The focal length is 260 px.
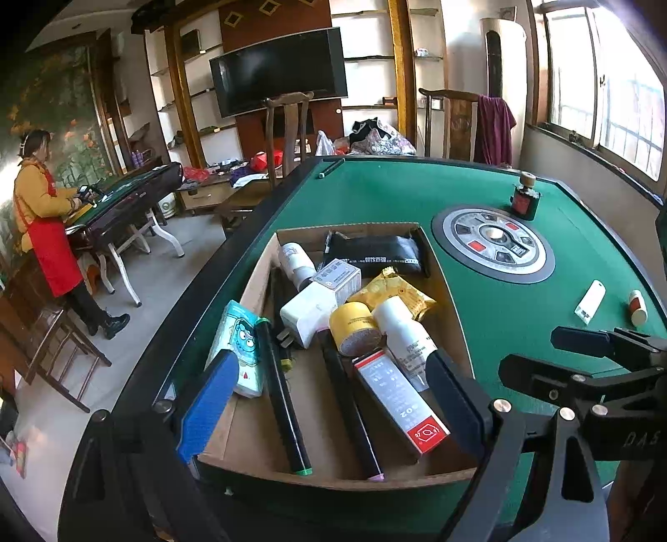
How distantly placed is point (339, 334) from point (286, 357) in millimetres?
54

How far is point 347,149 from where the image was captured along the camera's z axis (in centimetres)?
191.8

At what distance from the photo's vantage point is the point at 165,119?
2005mm

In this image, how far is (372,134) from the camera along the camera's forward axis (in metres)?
1.694

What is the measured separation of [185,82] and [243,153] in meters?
1.139

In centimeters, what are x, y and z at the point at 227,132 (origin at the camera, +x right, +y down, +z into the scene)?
(-111.8, -157.9, 223.9)

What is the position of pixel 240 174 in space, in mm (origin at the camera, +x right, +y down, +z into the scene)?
(-850, -992, 2129)

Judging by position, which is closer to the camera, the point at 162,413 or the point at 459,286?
the point at 162,413

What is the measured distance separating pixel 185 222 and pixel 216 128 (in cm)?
105.8

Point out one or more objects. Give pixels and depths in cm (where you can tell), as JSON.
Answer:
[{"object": "person", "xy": [45, 221]}, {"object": "smooth white plug block", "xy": [306, 314], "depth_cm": 21.9}, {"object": "red band", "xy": [636, 305]}, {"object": "black shiny pouch", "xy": [375, 254], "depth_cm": 29.4}]

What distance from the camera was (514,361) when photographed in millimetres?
102

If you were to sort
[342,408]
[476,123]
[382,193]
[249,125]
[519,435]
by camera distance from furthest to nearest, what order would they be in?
[249,125]
[476,123]
[382,193]
[342,408]
[519,435]

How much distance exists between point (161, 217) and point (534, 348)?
317.3cm

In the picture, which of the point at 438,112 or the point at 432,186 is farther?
the point at 438,112

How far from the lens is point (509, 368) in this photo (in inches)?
4.09

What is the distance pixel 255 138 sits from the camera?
7.312 feet

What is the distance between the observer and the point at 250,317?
0.234 metres

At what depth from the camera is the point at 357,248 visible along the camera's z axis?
0.303 meters
